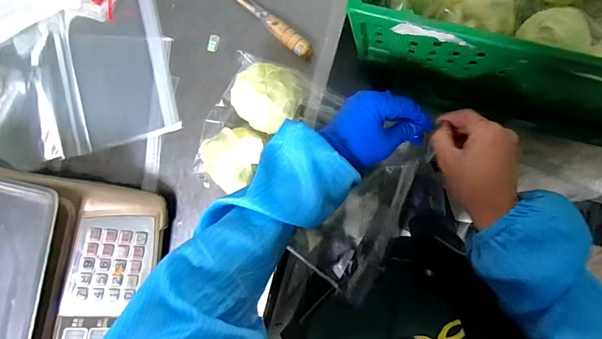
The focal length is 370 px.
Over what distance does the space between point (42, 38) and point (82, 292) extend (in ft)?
1.367

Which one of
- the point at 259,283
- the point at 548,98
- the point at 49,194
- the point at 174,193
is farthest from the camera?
the point at 174,193

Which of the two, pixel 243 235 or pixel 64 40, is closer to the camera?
pixel 243 235

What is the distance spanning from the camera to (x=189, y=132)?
591mm

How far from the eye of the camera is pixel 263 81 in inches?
18.12

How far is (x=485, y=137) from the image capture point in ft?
1.106

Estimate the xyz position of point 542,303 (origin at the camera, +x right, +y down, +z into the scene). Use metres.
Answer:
(0.202, 0.111, 0.298)

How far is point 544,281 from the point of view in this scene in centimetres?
29.6

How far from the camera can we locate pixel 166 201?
23.70 inches

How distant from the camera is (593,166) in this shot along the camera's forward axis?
63.3 cm

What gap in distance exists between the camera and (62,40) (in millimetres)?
643

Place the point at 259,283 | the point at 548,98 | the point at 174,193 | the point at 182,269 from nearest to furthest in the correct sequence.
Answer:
the point at 182,269
the point at 259,283
the point at 548,98
the point at 174,193

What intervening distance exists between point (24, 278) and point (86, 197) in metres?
0.123

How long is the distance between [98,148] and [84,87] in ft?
0.341

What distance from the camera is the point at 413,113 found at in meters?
0.379

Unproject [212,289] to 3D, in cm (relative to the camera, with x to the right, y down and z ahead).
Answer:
(-7.4, 10.2, 33.5)

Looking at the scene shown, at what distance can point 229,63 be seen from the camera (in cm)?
58.3

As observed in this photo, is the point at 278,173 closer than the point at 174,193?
Yes

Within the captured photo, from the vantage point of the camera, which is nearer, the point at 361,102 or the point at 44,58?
the point at 361,102

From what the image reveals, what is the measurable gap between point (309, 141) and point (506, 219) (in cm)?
19.2

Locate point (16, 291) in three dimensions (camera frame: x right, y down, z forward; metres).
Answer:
(-0.371, 0.158, 0.540)

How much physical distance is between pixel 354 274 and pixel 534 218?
18.9 cm

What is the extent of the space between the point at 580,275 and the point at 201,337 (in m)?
0.311
